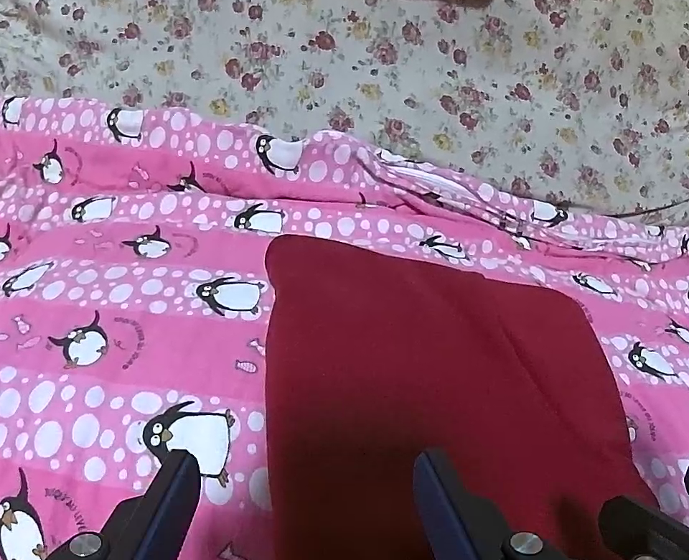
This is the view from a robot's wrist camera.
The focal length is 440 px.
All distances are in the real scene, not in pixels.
[request] Determine the distance from point x=426, y=446 to point x=393, y=85. A rough figure will do.
[reply] Roughly 18 inches in a straight line.
[request] Which is more close to camera, point x=279, y=459 or point x=602, y=294?
[reply] Point x=279, y=459, by the look of it.
[request] Please estimate how far point x=279, y=459 lies from point x=161, y=399. A rough figure will do.
[reply] That's roughly 4 inches.
[request] Camera distance of point x=426, y=446? A rough figure will do.
[reply] 7 inches or so.
